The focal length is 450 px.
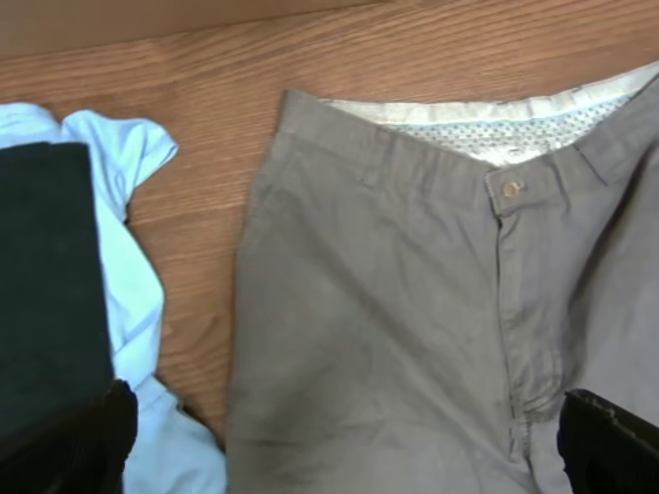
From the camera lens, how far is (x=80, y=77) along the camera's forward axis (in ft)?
1.334

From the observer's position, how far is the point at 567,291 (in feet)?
1.242

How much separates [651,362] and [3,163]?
1.845 feet

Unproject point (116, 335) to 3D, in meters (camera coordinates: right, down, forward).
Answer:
(-0.171, 0.071, 0.365)

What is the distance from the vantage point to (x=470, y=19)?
405 millimetres

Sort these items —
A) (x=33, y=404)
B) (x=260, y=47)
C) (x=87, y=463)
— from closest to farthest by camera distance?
(x=87, y=463) → (x=33, y=404) → (x=260, y=47)

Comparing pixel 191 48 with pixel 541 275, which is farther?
pixel 191 48

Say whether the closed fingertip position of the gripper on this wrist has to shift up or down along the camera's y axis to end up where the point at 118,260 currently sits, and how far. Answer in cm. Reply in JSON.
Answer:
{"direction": "up", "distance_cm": 2.3}

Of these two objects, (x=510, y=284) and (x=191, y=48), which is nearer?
(x=510, y=284)

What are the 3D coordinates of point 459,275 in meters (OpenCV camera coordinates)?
(0.113, 0.024, 0.382)

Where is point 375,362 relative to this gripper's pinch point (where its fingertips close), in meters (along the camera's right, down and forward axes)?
(0.036, 0.064, 0.281)

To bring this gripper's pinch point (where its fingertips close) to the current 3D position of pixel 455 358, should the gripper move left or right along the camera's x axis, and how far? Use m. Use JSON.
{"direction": "right", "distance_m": 0.104}

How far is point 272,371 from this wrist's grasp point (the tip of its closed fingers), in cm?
29.5

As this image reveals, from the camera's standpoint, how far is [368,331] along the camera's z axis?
379 mm

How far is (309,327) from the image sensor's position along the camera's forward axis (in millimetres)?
380

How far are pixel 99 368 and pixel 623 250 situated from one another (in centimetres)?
45.2

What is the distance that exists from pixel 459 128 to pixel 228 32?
8.90 inches

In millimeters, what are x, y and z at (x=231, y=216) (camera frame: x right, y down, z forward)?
(-84, -27, 392)

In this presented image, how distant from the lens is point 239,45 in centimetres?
40.7

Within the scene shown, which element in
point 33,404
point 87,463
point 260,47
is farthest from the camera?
point 260,47

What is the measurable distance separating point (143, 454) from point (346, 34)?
0.398 m

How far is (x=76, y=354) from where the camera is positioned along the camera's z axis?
0.356 meters

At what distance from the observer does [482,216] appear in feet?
1.269

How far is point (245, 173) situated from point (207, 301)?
0.115 m

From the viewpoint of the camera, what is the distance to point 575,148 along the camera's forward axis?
0.391 meters

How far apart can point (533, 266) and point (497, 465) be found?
17.1 centimetres

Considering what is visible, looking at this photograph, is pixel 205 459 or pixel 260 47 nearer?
pixel 205 459
